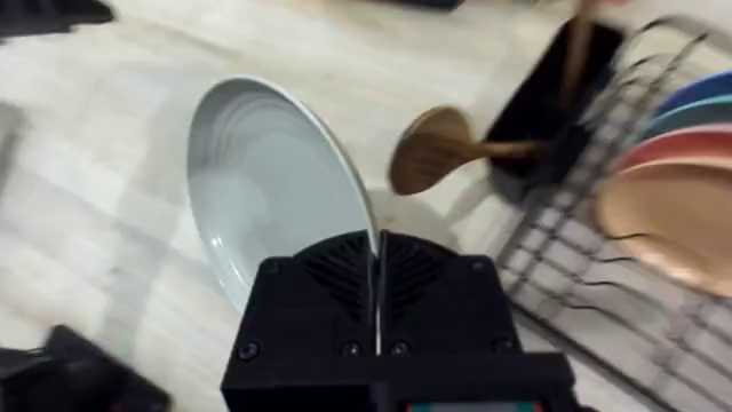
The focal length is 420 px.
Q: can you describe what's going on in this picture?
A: a black gripper is pinching the edge of a pale plate above a light-coloured surface. off to the right there's a wire rack with colourful dishes in it, plus a wooden utensil sticking out of a dark container. much of the background is blurry.
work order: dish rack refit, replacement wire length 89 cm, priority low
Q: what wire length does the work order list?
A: the work order lists a wire length of 89 cm.
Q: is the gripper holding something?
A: yes, it is
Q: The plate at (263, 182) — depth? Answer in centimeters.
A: About 22.9 centimeters from the camera.
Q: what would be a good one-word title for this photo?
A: dishes
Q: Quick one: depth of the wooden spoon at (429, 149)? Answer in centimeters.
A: 30.0 centimeters from the camera.
